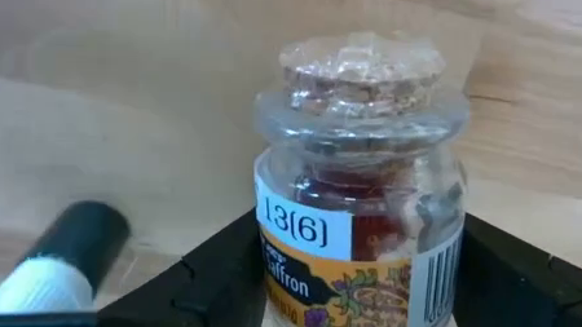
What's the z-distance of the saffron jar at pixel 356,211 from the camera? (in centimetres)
7 cm

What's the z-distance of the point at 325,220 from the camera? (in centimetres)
7 cm

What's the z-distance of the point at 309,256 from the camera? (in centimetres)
8 cm

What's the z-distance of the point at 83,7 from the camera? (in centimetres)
10 cm

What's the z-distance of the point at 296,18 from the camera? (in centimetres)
10 cm

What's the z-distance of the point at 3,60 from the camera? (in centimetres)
10 cm

